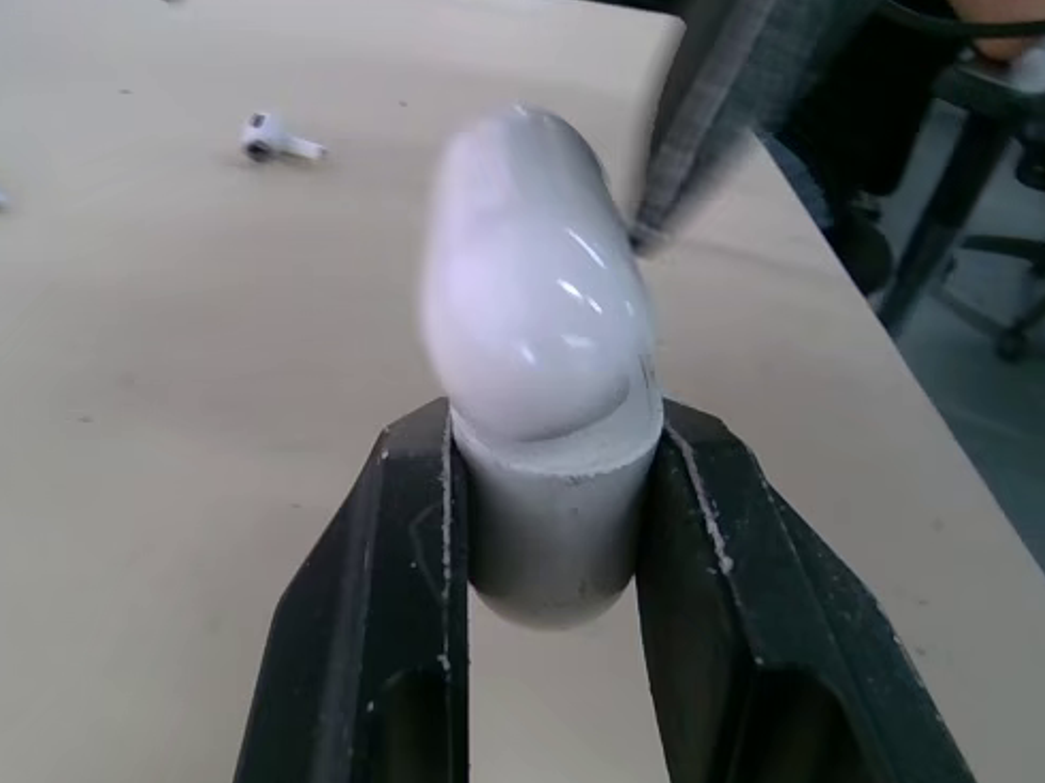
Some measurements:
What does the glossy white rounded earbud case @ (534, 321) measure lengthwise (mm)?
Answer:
52 mm
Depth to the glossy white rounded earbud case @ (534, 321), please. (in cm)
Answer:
6.9 cm
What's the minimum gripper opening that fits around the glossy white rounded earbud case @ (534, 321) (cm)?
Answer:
2.0 cm
